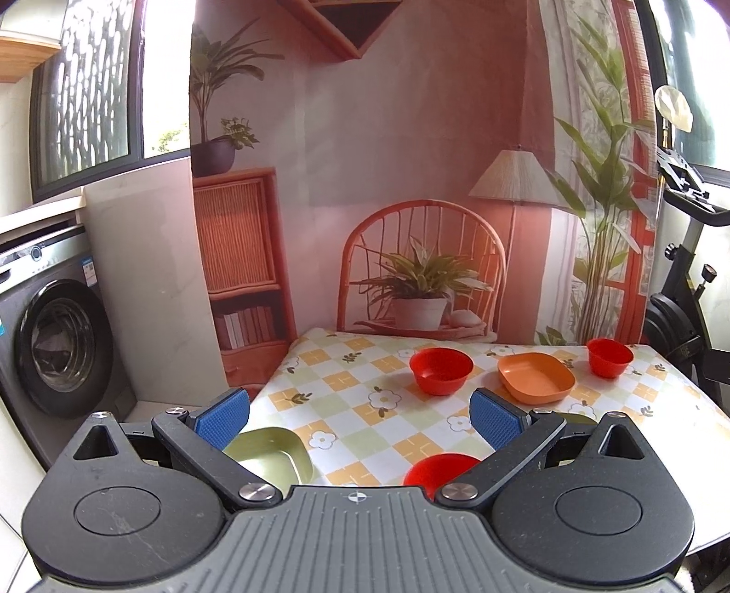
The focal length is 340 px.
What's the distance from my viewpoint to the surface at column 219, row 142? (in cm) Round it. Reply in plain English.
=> Measured from the camera, the surface at column 219, row 142 is 68 centimeters away.
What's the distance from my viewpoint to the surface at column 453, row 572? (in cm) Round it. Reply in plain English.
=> Measured from the camera, the surface at column 453, row 572 is 4 centimeters away.
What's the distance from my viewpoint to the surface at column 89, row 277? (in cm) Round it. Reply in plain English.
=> Measured from the camera, the surface at column 89, row 277 is 103 centimeters away.
